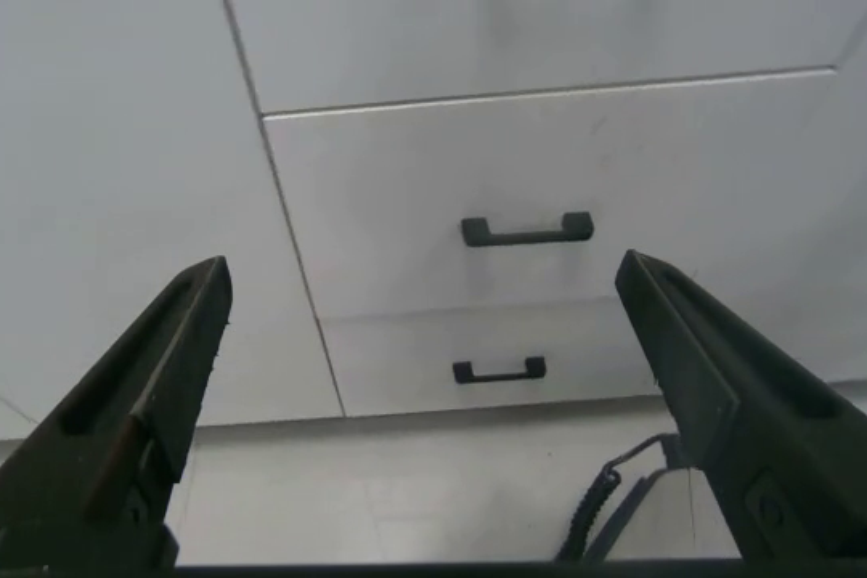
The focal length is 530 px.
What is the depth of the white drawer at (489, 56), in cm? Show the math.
Real size ≈ 38.3 cm
Endpoints: (246, 56), (838, 56)
Apparent size = 838 - 246 = 592 px
Depth = focal length * real size / apparent size = 530 * 38.3 / 592 = 34.3 cm
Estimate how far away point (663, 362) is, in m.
0.110
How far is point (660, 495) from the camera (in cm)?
66.9
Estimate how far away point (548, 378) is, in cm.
64.1
